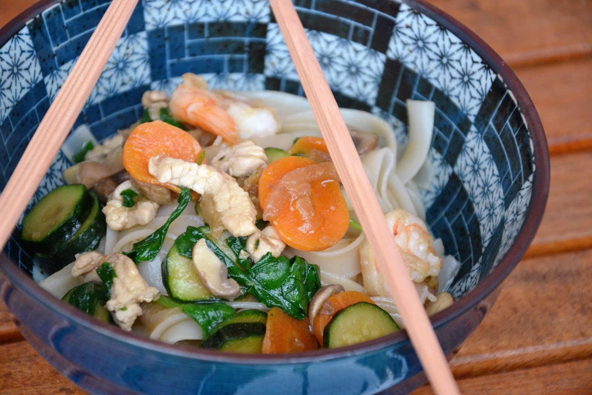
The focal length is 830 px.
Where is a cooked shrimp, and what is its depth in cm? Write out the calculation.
Position in the image: (221, 111)
Endpoints: (172, 94), (278, 130)
Span in the image = √((278 - 172)² + (130 - 94)²) = 112 px
Physical span ≈ 4.4 cm
Depth = focal length × physical span / span in the image = 830 × 4.4 / 112 = 32.6 cm
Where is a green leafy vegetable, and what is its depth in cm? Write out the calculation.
Position in the image: (263, 274)
Endpoints: (180, 235), (311, 296)
Span in the image = √((311 - 180)² + (296 - 235)²) = 145 px
Physical span ≈ 4.8 cm
Depth = focal length × physical span / span in the image = 830 × 4.8 / 145 = 27.5 cm
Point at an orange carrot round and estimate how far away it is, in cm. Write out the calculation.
Position in the image: (309, 208)
Endpoints: (308, 249), (309, 165)
Span in the image = √((309 - 308)² + (249 - 165)²) = 84 px
Physical span ≈ 2.9 cm
Depth = focal length × physical span / span in the image = 830 × 2.9 / 84 = 28.7 cm
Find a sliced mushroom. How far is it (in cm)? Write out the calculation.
Position in the image: (214, 272)
Endpoints: (194, 245), (232, 299)
Span in the image = √((232 - 194)² + (299 - 245)²) = 66 px
Physical span ≈ 2.2 cm
Depth = focal length × physical span / span in the image = 830 × 2.2 / 66 = 27.7 cm
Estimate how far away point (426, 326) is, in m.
0.221
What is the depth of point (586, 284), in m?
0.321
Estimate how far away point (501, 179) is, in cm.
29.1
